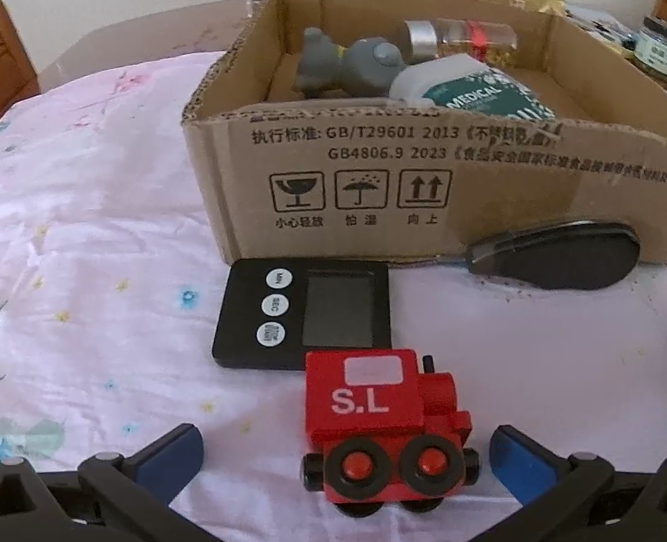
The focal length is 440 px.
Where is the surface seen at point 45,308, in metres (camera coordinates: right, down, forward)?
(-0.142, 0.014, 0.182)

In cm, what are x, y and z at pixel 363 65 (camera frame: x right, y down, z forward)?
(1.7, -12.0, 23.6)

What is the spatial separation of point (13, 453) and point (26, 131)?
1.040 ft

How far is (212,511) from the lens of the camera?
12.6 centimetres

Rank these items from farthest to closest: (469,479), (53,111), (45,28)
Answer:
1. (45,28)
2. (53,111)
3. (469,479)

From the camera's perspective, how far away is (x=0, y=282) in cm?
19.4

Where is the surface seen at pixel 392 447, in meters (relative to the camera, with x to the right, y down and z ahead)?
(0.017, 0.050, 0.116)

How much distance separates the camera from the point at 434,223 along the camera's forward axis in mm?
175

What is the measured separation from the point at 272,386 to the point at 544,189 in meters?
0.131

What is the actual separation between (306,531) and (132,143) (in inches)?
10.40

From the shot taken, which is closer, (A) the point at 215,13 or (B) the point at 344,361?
(B) the point at 344,361

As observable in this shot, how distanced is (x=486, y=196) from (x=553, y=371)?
75 mm

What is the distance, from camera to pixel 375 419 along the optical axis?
0.395 feet

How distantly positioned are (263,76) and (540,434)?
25.7 centimetres

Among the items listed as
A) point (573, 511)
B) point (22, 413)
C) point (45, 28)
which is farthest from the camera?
point (45, 28)

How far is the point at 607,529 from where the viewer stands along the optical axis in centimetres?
5.3

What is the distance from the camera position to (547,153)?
0.147 m

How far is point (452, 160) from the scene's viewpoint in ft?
0.499

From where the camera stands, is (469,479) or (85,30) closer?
(469,479)

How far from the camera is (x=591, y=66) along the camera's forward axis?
26.9cm

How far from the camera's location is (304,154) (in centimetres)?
15.1

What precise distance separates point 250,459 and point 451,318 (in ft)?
0.317

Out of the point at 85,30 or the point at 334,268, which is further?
the point at 85,30
